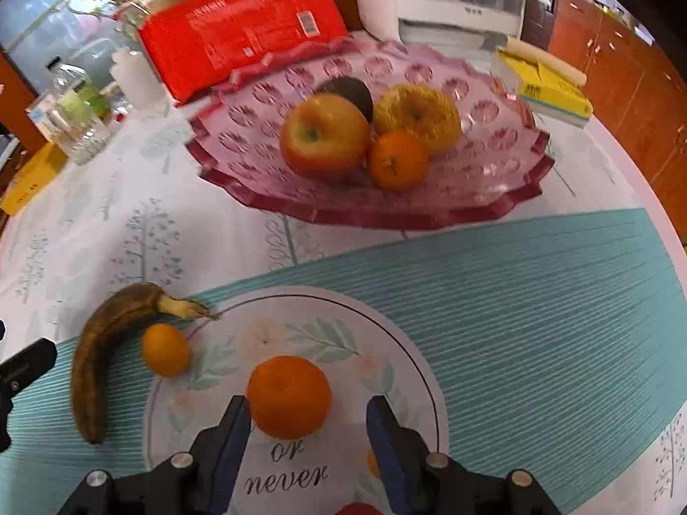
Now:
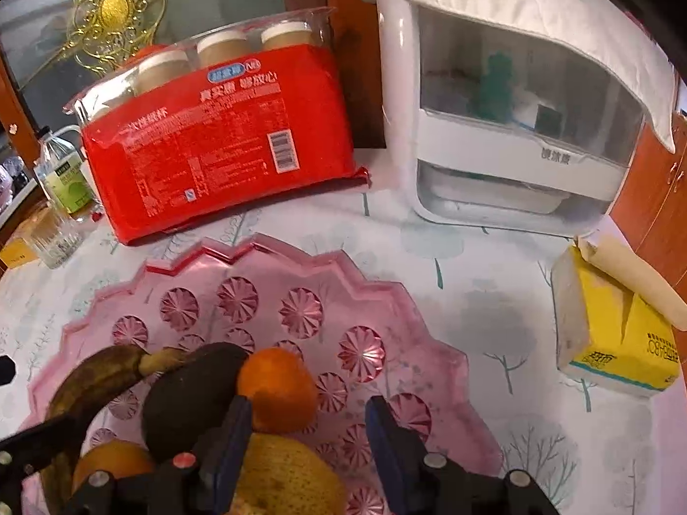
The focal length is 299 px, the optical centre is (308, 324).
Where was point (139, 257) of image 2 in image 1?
[204, 104]
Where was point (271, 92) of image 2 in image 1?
out of view
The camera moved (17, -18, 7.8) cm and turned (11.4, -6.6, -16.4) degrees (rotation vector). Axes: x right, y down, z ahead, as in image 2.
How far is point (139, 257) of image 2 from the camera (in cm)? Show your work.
Same point in image 1: (204, 104)
Lens distortion: too large to triangulate
Depth by eye ≈ 29.7 cm
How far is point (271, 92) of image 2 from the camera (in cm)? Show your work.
Same point in image 1: out of view, so can't triangulate
Depth by eye ≈ 21.4 cm
